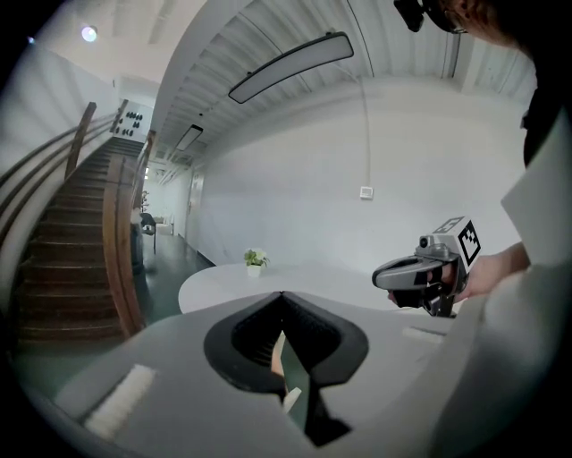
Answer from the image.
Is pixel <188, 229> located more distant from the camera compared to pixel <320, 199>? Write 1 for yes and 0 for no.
1
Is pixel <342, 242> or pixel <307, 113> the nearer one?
pixel <342, 242>
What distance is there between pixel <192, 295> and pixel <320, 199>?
110.9 cm
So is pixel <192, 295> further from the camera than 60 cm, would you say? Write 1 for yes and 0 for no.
0
